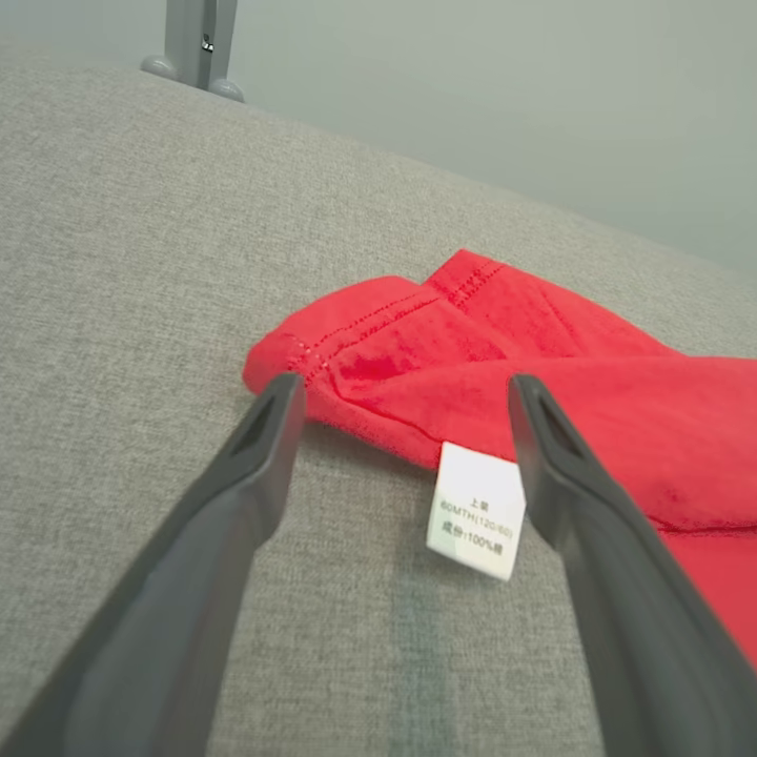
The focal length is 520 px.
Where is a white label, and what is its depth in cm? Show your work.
Position in the image: (478, 487)
Edge pixels: (466, 564), (488, 455)
Size in pixels = √((488 - 466)² + (564 - 455)²) = 111 px
True size ≈ 2.9 cm
Depth = focal length × true size / size in pixels = 520 × 2.9 / 111 = 13.6 cm
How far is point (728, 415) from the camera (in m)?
0.190
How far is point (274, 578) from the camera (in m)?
0.116
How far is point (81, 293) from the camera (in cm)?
14.7
